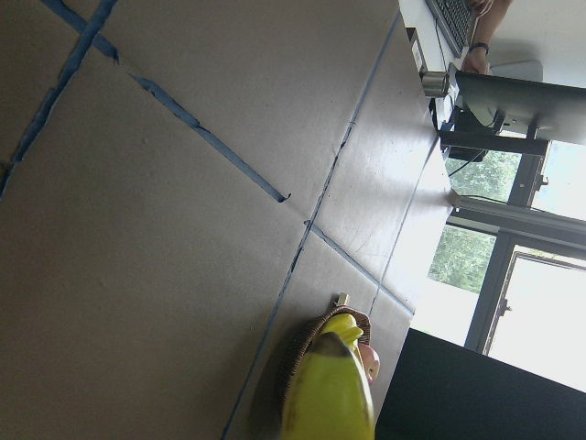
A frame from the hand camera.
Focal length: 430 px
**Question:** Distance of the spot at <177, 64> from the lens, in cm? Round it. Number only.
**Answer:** 37

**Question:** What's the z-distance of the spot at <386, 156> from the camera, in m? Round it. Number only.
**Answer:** 0.81

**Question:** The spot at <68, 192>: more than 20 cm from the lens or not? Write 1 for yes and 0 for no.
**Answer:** 1

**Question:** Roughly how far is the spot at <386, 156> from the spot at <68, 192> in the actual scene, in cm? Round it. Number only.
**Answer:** 61

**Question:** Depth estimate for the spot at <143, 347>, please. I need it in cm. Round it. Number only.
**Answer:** 41

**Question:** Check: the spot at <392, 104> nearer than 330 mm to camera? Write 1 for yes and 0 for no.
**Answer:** 0

